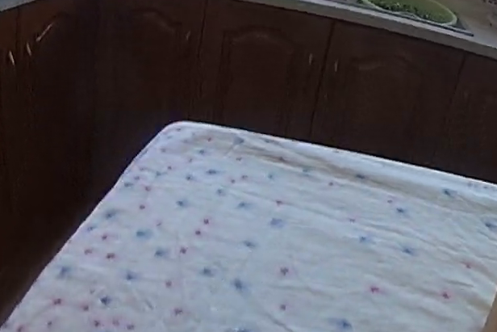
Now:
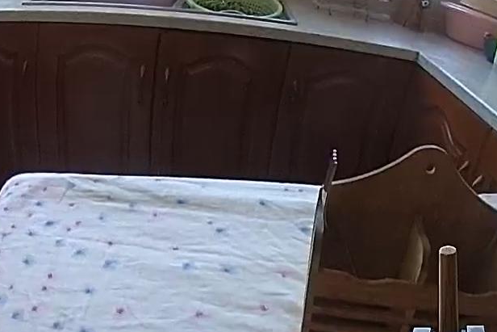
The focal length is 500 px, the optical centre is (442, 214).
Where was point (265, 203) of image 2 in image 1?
[449, 193]
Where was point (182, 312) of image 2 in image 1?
[355, 284]
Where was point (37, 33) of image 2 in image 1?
[204, 6]
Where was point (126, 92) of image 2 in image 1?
[291, 77]
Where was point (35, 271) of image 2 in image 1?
[189, 214]
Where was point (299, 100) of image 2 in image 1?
[468, 112]
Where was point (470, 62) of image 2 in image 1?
out of view
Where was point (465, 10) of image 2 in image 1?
out of view
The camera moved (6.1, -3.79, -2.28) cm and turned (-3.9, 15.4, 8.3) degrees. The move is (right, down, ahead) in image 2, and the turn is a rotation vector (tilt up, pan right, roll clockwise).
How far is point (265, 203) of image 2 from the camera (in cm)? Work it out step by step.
In image 1: (449, 193)
Lens distortion: too large to triangulate
Depth: about 55.2 cm
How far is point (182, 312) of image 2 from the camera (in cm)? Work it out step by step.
In image 1: (355, 284)
Lens distortion: too large to triangulate
Depth: about 37.8 cm
